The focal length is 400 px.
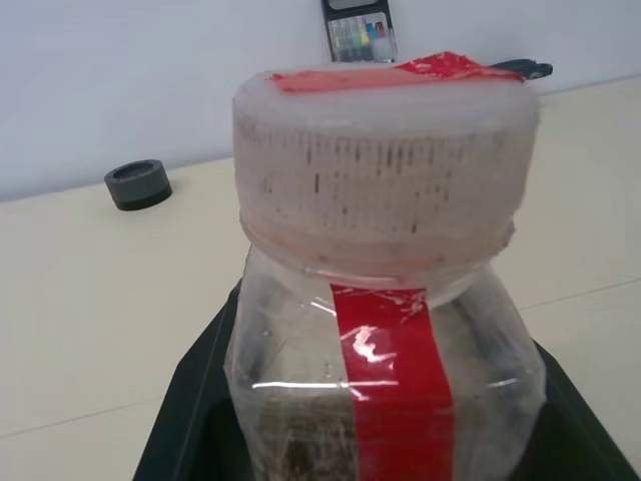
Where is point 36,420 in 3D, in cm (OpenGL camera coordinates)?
(-14.8, -9.3, -20.4)

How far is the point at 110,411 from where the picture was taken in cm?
20.2

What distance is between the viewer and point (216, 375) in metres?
0.063

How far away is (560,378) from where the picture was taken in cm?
6.8

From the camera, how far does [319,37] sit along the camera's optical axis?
1.455 ft

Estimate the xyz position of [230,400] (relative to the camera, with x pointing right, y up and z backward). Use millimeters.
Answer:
(-14, -24, -60)

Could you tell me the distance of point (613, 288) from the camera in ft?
0.716

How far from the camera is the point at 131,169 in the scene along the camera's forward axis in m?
0.433

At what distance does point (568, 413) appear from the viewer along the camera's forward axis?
0.203 ft

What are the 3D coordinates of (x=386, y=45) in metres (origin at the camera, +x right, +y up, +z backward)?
(0.074, 0.222, -0.441)

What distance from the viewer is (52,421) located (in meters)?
0.202

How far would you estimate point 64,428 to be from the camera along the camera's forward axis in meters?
0.198
